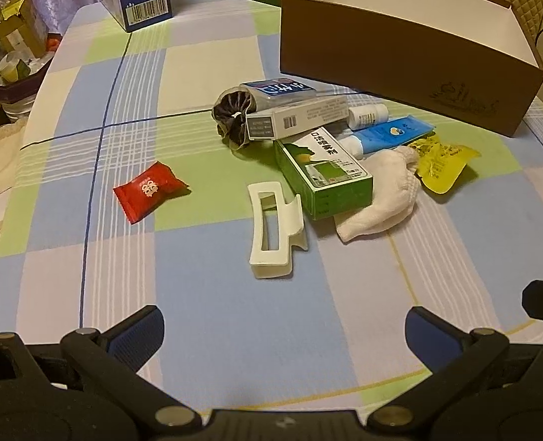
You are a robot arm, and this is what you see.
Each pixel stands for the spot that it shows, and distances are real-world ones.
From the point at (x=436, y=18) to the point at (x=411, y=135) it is 32.0cm.
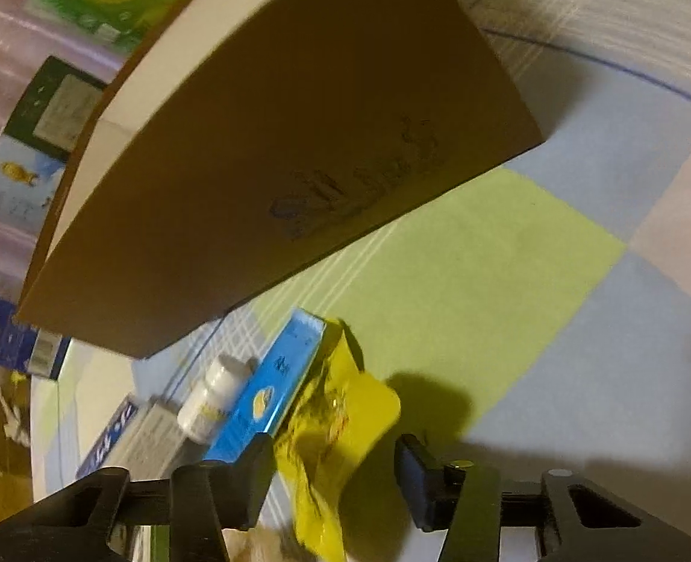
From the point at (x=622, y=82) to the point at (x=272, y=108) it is 15.1cm.
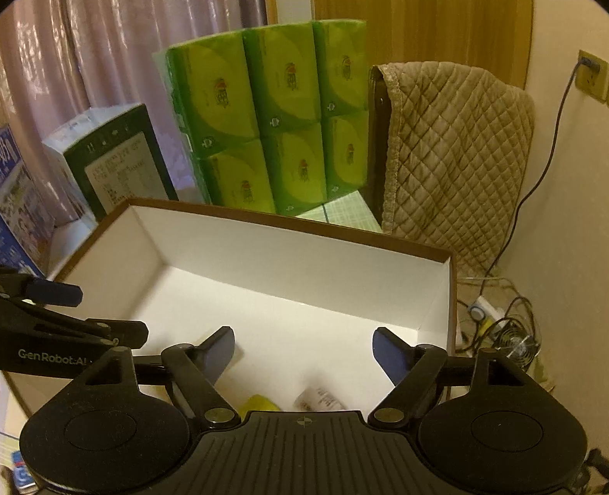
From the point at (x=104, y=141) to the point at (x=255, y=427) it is 36.0cm.
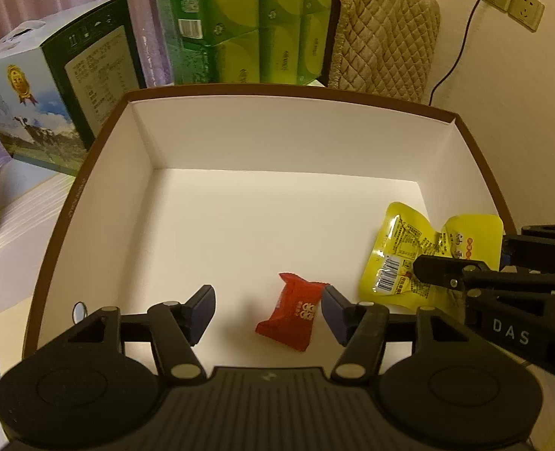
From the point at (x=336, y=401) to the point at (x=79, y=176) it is 21.3cm.
